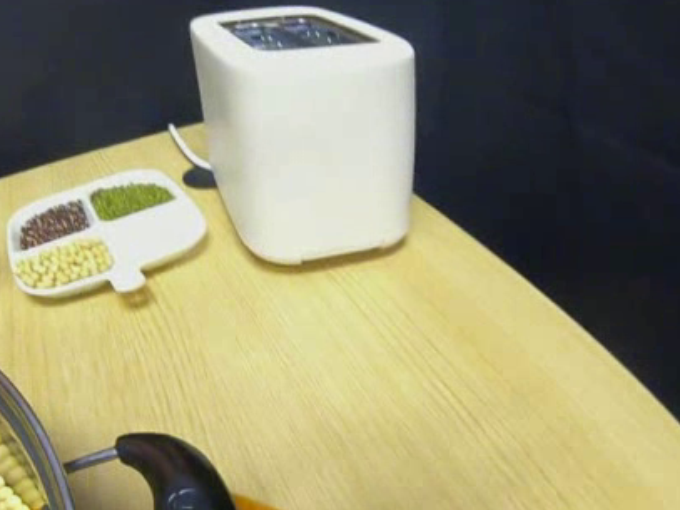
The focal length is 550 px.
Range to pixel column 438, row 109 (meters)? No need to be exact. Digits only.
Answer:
0.79
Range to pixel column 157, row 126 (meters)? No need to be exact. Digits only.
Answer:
0.65
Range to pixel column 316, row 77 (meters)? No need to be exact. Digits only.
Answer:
0.29
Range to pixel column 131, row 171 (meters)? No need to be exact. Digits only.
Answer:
0.45
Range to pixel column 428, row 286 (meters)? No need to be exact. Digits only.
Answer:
0.35
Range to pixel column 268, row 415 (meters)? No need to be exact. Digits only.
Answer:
0.26
